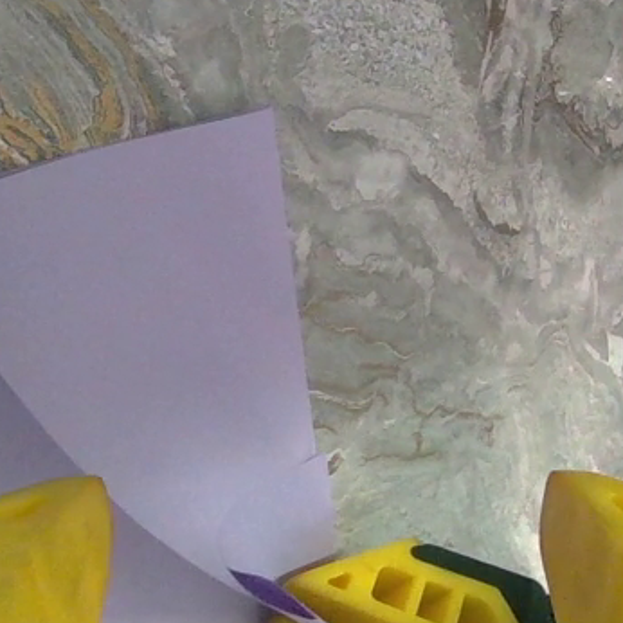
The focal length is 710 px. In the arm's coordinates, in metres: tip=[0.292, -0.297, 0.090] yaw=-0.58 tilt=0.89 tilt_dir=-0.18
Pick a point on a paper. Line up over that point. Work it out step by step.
Paper: at (85, 310)
Going straight down, the gripper lands at: (47, 387)
Offset right in the picture ~ 0.009 m
Offset up in the picture ~ 0.014 m
Picture right, in the arm's axes = (cos(yaw), sin(yaw)) = (cos(-0.58), sin(-0.58)) = (0.836, -0.548)
Picture up, in the arm's axes = (-sin(yaw), cos(yaw)) = (0.548, 0.836)
Move = offset right * picture right + offset up * picture up = 0.009 * (0.836, -0.548) + 0.014 * (0.548, 0.836) = (0.015, 0.007) m
Goal = tip + move = (0.292, -0.297) + (0.015, 0.007) = (0.307, -0.290) m
Distance to move = sqrt(0.015**2 + 0.007**2) = 0.017 m
Lined up before moving (within 0.02 m)? 0.017 < 0.02, so yes
